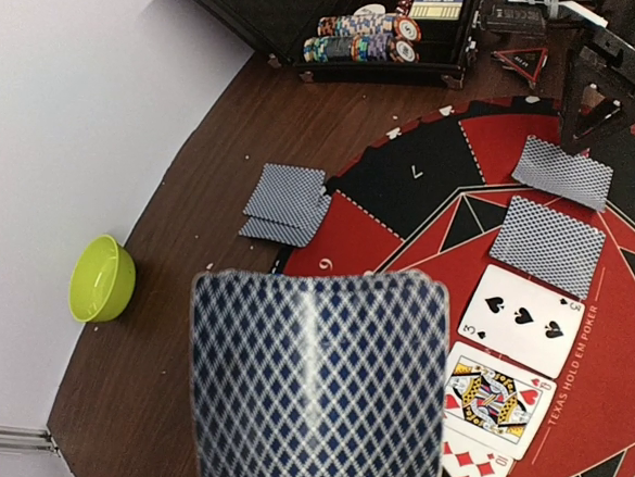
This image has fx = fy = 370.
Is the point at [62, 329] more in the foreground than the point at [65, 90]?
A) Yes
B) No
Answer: B) No
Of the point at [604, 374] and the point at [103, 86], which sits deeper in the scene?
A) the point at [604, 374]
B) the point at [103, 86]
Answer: B) the point at [103, 86]
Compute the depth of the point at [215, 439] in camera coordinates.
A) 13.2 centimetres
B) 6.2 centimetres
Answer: B) 6.2 centimetres
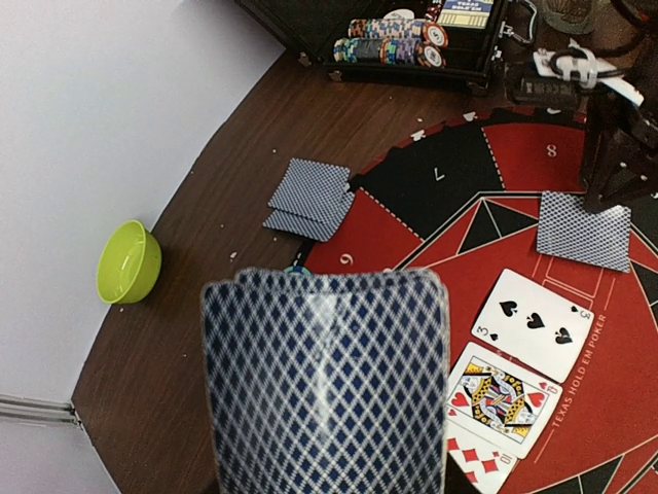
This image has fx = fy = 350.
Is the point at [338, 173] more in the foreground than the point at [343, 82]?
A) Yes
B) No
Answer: A) Yes
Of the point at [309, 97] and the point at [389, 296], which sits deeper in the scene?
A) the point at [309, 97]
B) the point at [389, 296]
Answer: A) the point at [309, 97]
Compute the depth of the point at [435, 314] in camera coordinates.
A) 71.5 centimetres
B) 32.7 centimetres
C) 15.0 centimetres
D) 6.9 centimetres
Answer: D) 6.9 centimetres
